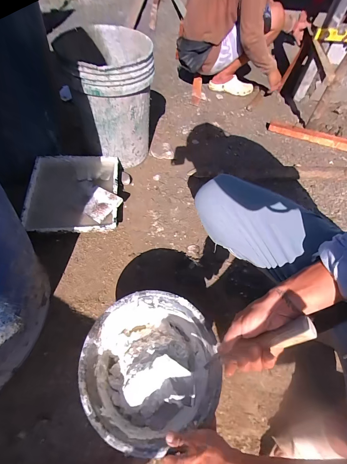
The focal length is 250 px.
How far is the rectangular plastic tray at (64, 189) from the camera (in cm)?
87.0
